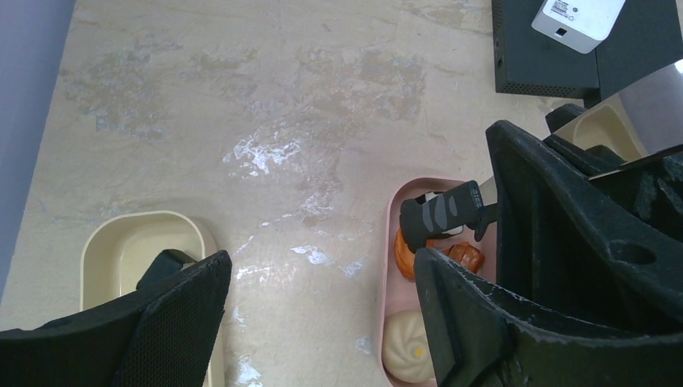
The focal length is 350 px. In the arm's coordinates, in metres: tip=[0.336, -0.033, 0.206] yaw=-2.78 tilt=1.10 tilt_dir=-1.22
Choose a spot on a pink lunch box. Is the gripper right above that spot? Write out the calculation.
Pink lunch box: pixel (392, 265)
Going straight down, the gripper lands at: (331, 272)
Offset right in the image ≈ 0.058 m
Offset up in the image ≈ 0.006 m
Image right, in the arm's axes = (cos(yaw), sin(yaw)) = (cos(-2.78), sin(-2.78)) = (-0.935, -0.354)
Image up, in the arm's axes = (-sin(yaw), cos(yaw)) = (0.354, -0.935)
Move = offset right × image right + offset up × image up = 0.058 × (-0.935, -0.354) + 0.006 × (0.354, -0.935) = (-0.052, -0.026) m
Target = tip + move = (0.336, -0.033) + (-0.052, -0.026) = (0.284, -0.059) m
Distance to move = √((-0.052)² + (-0.026)²) = 0.058 m
Lined up (within 0.02 m)? 0.058 ≥ 0.02, so no
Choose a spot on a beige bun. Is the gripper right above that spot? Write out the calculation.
Beige bun: pixel (411, 345)
Going straight down, the gripper lands at: (331, 272)
Offset right in the image ≈ 0.066 m
Offset up in the image ≈ -0.060 m
Image right, in the arm's axes = (cos(yaw), sin(yaw)) = (cos(-2.78), sin(-2.78)) = (-0.935, -0.354)
Image up, in the arm's axes = (-sin(yaw), cos(yaw)) = (0.354, -0.935)
Move = offset right × image right + offset up × image up = 0.066 × (-0.935, -0.354) + (-0.060) × (0.354, -0.935) = (-0.083, 0.033) m
Target = tip + move = (0.336, -0.033) + (-0.083, 0.033) = (0.253, 0.000) m
Distance to move = √((-0.083)² + 0.033²) = 0.089 m
Lined up (within 0.02 m)? 0.089 ≥ 0.02, so no
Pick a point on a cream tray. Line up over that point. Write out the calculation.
Cream tray: pixel (121, 242)
Going straight down, the gripper lands at: (331, 272)
Offset right in the image ≈ -0.198 m
Offset up in the image ≈ 0.025 m
Image right, in the arm's axes = (cos(yaw), sin(yaw)) = (cos(-2.78), sin(-2.78)) = (-0.935, -0.354)
Image up, in the arm's axes = (-sin(yaw), cos(yaw)) = (0.354, -0.935)
Move = offset right × image right + offset up × image up = -0.198 × (-0.935, -0.354) + 0.025 × (0.354, -0.935) = (0.194, 0.047) m
Target = tip + move = (0.336, -0.033) + (0.194, 0.047) = (0.530, 0.014) m
Distance to move = √(0.194² + 0.047²) = 0.200 m
Lined up before the move (within 0.02 m)? 0.200 ≥ 0.02, so no
